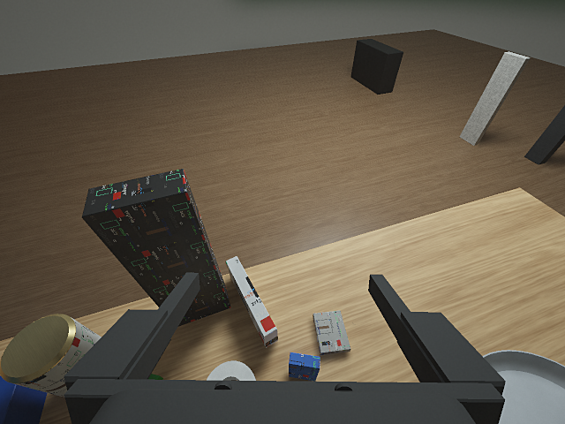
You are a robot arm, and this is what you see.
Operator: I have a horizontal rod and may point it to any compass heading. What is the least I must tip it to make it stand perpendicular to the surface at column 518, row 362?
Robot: 61 degrees.
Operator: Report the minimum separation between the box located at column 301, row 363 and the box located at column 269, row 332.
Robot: 4 centimeters.
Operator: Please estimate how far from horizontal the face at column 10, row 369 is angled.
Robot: 0 degrees.
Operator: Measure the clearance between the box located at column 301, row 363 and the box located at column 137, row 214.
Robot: 12 centimeters.
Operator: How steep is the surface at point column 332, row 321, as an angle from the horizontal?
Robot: 0 degrees.
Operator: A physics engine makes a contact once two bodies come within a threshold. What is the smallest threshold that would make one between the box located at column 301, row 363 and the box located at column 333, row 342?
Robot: 2 centimeters.
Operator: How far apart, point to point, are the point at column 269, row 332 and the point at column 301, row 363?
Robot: 6 centimeters.
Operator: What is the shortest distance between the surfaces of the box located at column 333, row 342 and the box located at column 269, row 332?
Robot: 6 centimeters.
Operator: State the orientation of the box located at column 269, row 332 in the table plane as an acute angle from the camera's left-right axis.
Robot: 60 degrees.
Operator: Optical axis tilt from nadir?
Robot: 44 degrees.
